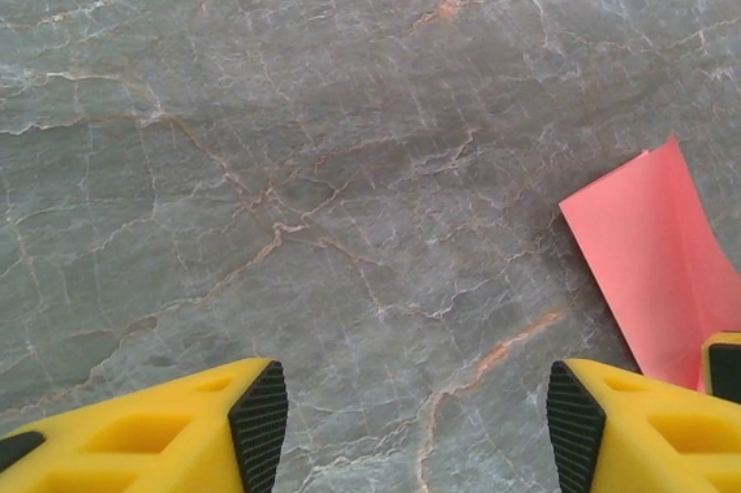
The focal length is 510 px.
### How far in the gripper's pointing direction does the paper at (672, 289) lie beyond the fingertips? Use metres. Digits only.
0.148

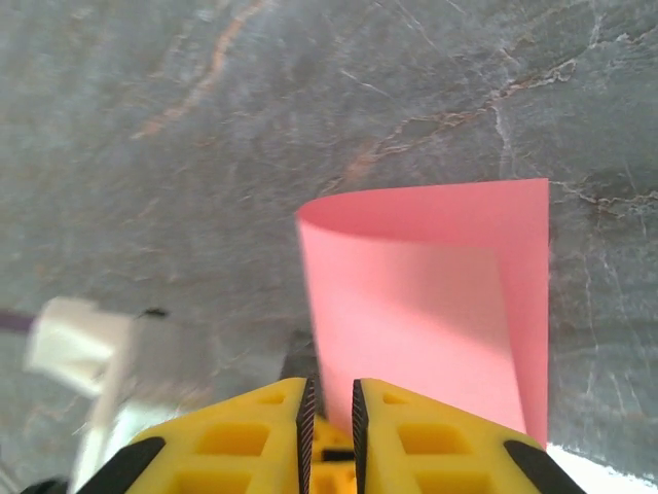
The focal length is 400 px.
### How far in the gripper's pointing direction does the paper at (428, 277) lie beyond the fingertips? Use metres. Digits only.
0.071

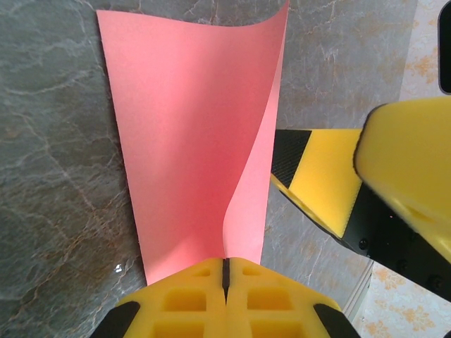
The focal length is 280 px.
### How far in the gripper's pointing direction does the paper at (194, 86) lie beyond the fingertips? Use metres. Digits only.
0.032

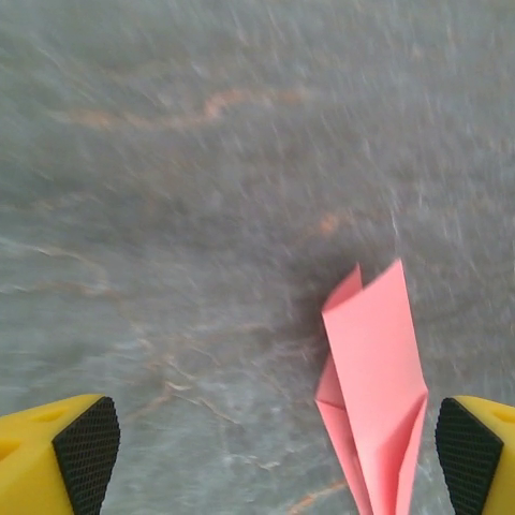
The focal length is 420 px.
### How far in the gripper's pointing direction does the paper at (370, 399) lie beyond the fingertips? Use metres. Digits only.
0.128

